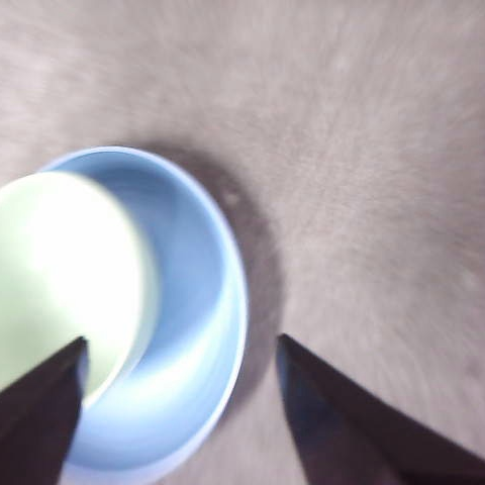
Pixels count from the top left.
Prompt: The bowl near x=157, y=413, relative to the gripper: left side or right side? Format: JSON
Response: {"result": "left"}

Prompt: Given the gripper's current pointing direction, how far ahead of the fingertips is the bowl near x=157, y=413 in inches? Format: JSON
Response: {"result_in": 4.0}

